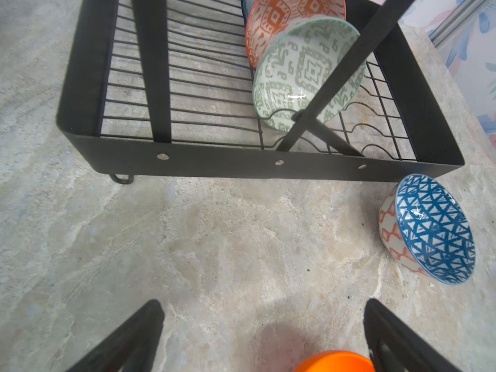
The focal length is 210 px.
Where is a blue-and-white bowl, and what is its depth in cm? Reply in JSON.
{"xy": [426, 235], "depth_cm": 27.6}
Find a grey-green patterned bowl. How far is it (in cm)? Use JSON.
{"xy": [298, 64], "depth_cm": 24.9}
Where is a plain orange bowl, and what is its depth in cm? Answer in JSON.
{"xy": [333, 357], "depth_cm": 15.3}
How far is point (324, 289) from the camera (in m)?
0.224
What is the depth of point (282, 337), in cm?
19.5
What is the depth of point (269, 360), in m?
0.185
